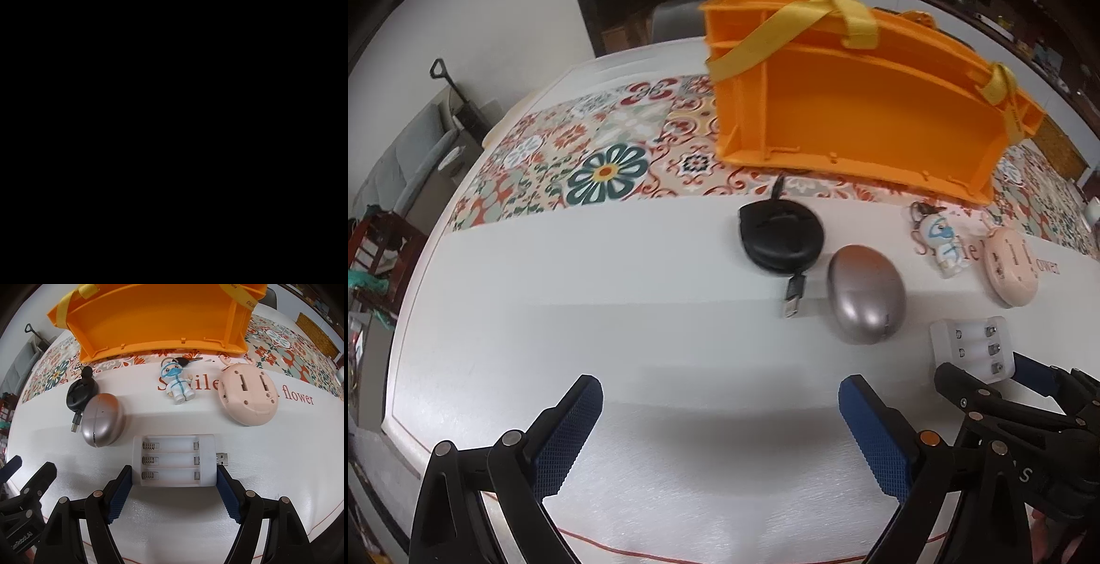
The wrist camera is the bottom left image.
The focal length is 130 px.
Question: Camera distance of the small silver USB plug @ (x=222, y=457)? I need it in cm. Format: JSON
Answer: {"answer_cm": 12.4}

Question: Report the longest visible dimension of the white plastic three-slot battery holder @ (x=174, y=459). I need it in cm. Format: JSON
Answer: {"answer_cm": 7.4}

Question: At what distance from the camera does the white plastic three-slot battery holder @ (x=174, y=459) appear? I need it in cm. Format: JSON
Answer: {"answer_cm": 11.6}

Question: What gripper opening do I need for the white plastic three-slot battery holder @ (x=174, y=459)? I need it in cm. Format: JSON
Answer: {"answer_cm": 4.7}

